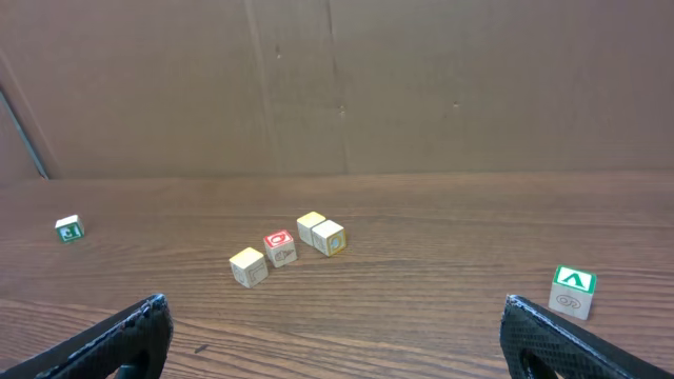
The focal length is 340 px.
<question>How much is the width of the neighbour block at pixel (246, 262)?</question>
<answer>3.8 centimeters.</answer>
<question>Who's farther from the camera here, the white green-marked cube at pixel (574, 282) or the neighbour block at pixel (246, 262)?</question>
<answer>The neighbour block.</answer>
